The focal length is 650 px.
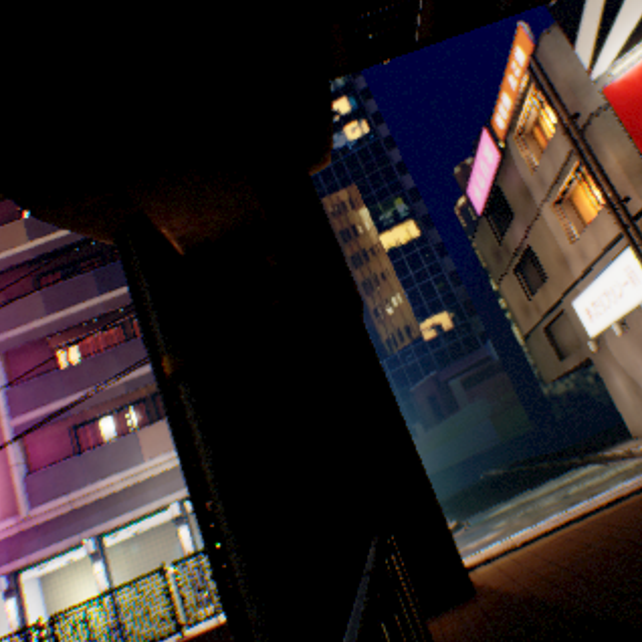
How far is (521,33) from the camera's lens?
18.5 m

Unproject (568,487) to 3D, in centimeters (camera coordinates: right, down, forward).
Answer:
(757, 498, 1971)

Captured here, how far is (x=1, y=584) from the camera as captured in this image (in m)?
22.6

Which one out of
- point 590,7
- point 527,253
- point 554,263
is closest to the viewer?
point 590,7

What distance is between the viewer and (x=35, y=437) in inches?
990

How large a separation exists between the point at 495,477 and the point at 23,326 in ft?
93.7

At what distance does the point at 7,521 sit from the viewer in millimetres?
23208

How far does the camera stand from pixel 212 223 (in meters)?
9.78

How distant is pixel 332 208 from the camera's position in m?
53.2

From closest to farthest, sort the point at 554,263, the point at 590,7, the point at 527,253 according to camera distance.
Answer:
the point at 590,7 → the point at 554,263 → the point at 527,253

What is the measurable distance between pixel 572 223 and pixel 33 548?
21236mm

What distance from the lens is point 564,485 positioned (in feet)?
67.8

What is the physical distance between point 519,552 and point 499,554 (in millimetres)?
593

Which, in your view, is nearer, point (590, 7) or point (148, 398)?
point (590, 7)

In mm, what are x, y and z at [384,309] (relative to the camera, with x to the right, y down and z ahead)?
(5074, -1032, 49962)

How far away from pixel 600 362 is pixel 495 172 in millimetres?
8552

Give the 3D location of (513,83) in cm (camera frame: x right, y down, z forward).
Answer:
(653, -802, 2055)

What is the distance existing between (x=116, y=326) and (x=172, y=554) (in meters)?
10.6

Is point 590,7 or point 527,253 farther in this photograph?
point 527,253

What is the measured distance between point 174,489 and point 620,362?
1586 cm

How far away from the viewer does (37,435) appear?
82.5 feet

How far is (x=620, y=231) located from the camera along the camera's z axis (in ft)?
56.7
